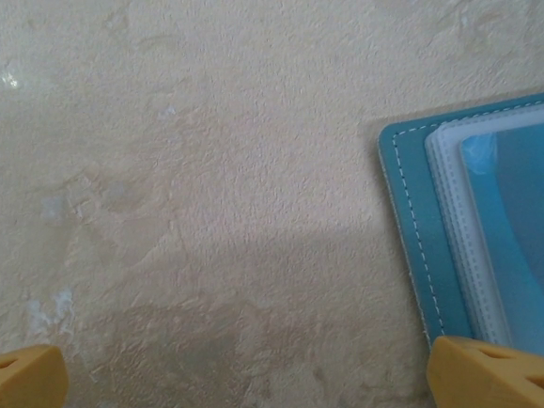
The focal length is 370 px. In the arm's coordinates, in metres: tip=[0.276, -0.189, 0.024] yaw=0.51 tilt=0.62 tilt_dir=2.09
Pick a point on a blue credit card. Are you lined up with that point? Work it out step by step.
Blue credit card: at (503, 162)
Where the gripper would land if lowered vertically: (242, 350)
Error right in the image ≈ 0.069 m
Error up in the image ≈ 0.051 m
Image right, in the arm's axes = (cos(yaw), sin(yaw)) = (cos(0.51), sin(0.51)) = (0.873, 0.488)
Image up, in the arm's axes = (-sin(yaw), cos(yaw)) = (-0.488, 0.873)
Move = error right * image right + error up * image up = 0.069 * (0.873, 0.488) + 0.051 * (-0.488, 0.873) = (0.035, 0.078) m
Target = tip + move = (0.276, -0.189) + (0.035, 0.078) = (0.311, -0.111) m
Distance to move = sqrt(0.035^2 + 0.078^2) = 0.085 m
Lined up (within 0.02 m)? 0.085 >= 0.02, so no
